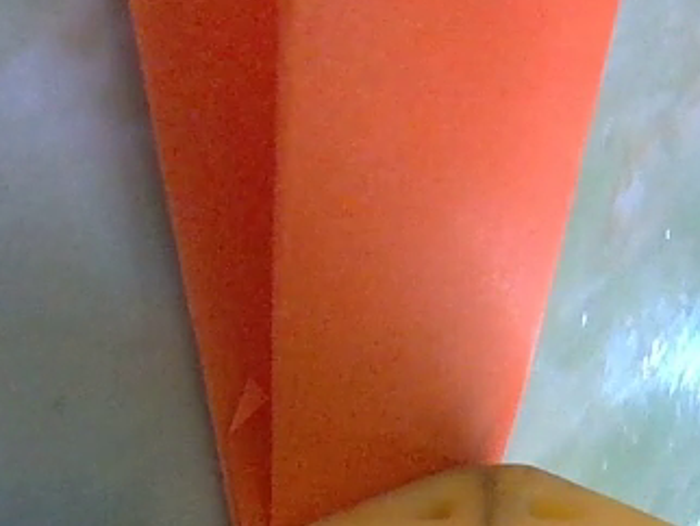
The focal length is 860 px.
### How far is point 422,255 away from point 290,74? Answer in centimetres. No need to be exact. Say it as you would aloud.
two centimetres

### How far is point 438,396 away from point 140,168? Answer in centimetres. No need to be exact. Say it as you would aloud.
four centimetres

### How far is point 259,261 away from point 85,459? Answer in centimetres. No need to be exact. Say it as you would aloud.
two centimetres

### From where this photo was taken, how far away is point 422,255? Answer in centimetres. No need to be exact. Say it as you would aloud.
eight centimetres

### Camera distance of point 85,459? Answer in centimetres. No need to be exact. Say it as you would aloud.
seven centimetres

